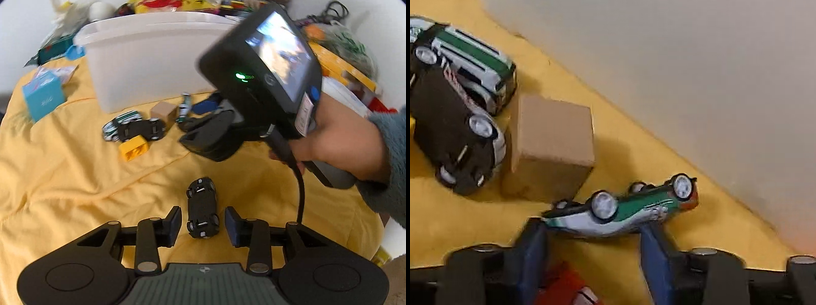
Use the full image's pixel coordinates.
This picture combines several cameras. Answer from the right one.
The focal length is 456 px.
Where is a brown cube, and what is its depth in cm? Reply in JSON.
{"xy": [552, 148], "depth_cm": 15.9}
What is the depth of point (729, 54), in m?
0.172
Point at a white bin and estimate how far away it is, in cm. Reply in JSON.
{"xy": [722, 32], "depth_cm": 16.8}
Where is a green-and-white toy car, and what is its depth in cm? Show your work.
Position in the image: (625, 209)
Edge pixels: (617, 195), (626, 234)
Span in the image = √((626 - 617)² + (234 - 195)²) = 40 px
Real span ≈ 1.4 cm
Distance = focal length × real span / span in the image = 456 × 1.4 / 40 = 16.0 cm
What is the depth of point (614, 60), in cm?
20.4
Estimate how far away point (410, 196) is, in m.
0.152
